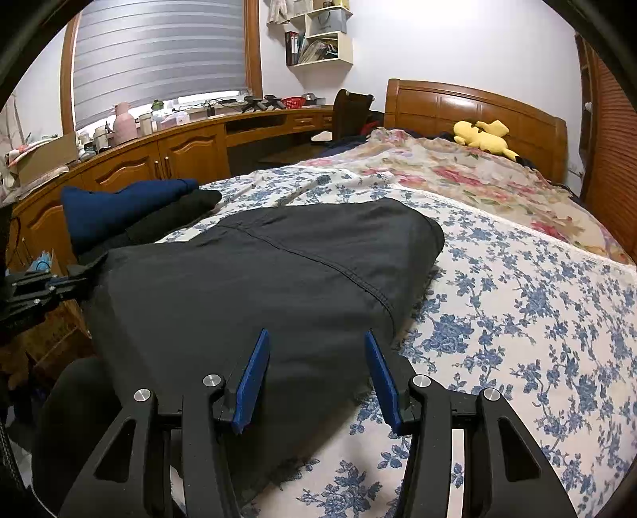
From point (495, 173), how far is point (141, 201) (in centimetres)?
136.5

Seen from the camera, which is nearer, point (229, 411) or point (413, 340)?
point (229, 411)

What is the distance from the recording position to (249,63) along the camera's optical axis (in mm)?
1327

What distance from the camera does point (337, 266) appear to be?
0.546 ft

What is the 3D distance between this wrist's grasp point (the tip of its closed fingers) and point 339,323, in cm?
1.5

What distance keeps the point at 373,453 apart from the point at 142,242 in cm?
45.9

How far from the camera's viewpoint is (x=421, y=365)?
18.0 cm

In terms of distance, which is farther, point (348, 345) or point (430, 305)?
point (430, 305)

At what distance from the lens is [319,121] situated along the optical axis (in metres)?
1.593

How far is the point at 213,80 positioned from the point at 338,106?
0.943 m

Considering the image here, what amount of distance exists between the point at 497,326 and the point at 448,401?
20.4cm

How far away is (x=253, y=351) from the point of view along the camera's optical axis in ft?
0.296

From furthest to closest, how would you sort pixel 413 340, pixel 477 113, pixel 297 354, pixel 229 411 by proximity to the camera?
pixel 477 113 > pixel 413 340 > pixel 297 354 > pixel 229 411

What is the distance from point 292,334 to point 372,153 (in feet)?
3.671

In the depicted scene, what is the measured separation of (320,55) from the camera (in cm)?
143.5

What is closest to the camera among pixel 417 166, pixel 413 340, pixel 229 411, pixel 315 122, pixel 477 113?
pixel 229 411

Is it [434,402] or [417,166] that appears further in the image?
[417,166]

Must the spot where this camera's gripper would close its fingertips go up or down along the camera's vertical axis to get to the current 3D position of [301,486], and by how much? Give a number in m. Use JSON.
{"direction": "down", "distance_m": 0.093}

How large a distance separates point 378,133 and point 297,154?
1.684 feet

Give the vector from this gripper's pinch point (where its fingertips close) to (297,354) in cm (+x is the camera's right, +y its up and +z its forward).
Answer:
(-1.0, -0.4, -1.2)

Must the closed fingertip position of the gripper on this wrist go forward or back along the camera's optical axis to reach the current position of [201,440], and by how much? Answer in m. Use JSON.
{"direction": "back", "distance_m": 0.083}

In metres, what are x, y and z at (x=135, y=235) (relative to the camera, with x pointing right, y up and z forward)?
(-0.323, 0.062, 0.363)

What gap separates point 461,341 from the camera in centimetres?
19.3

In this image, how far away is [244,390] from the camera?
69 millimetres

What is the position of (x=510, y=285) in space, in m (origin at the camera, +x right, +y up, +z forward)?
(0.253, -0.020, 0.253)

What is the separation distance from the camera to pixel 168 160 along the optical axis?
0.891m

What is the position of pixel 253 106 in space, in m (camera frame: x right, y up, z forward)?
(-0.406, 1.072, 1.360)
